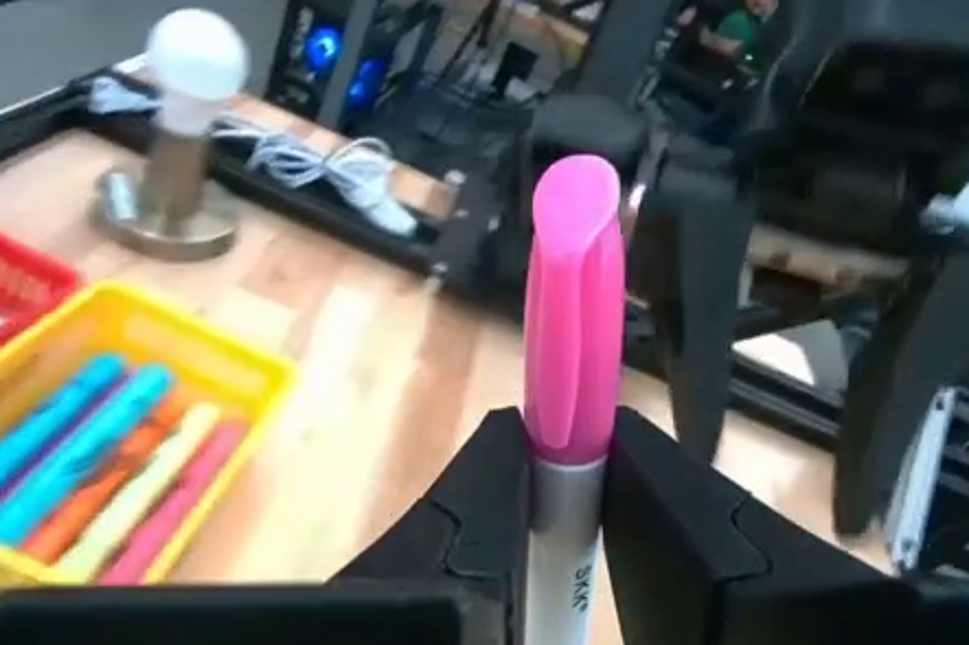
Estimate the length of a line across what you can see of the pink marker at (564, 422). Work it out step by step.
Actual size ≈ 1.1 cm
Edge pixels: (527, 422), (612, 422)
Apparent size = 612 - 527 = 85 px
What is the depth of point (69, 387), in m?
0.341
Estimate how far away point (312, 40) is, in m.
2.357
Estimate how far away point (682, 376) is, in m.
0.187
